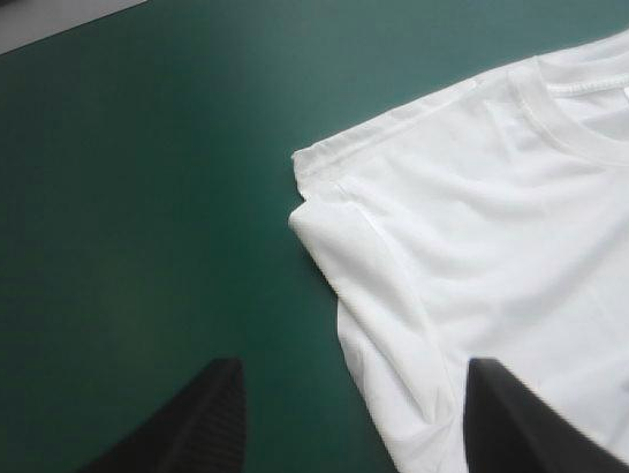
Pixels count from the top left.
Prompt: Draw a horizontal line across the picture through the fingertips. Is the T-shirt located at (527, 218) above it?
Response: Yes.

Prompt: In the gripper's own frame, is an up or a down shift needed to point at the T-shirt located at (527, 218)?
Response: Shift down.

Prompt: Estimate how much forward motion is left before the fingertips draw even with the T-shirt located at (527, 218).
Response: 28.7 centimetres.

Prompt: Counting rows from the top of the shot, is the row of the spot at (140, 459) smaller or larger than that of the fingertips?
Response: The row number is larger for the spot at (140, 459).

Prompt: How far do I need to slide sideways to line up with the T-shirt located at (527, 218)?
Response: Should be 12.6 centimetres right.

